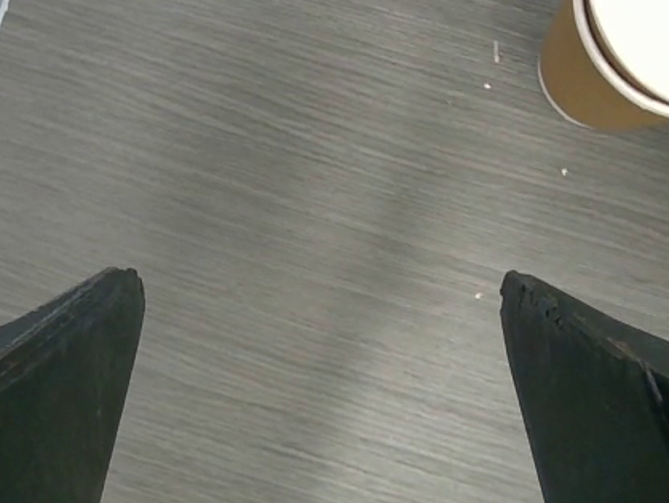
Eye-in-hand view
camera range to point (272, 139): 30.4cm
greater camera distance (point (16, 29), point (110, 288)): Point (16, 29)
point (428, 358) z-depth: 30.1cm
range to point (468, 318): 30.1cm
